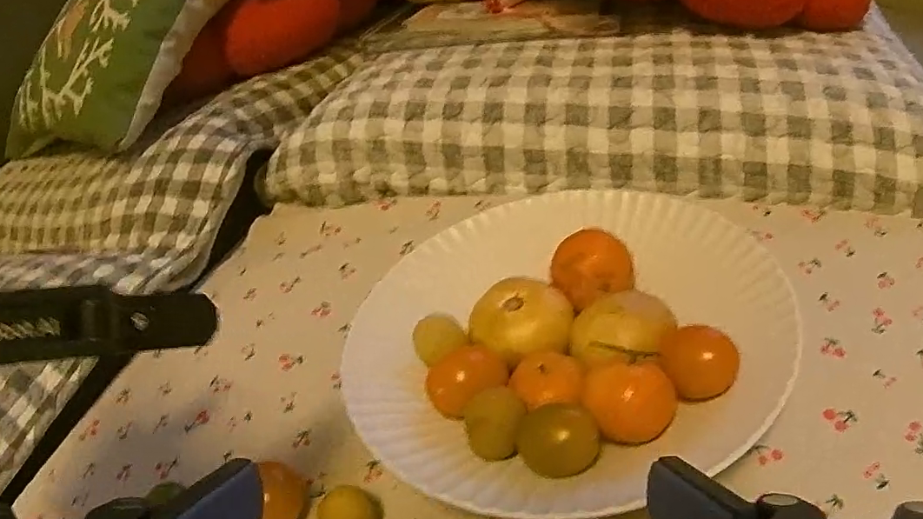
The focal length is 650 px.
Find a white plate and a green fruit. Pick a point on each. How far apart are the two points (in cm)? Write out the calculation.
White plate: pixel (693, 260), depth ≈ 31.4 cm
Green fruit: pixel (558, 436), depth ≈ 23.4 cm
Difference across the image ≈ 11.1 cm
Depth difference = 31.4 - 23.4 = 8.0 cm
Straight-line distance = √(difference across the image² + depth difference²) = √(11.1² + 8.0²) = 13.7 cm
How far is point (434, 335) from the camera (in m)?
0.302
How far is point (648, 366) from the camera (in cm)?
24.3
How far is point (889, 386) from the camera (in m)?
0.265
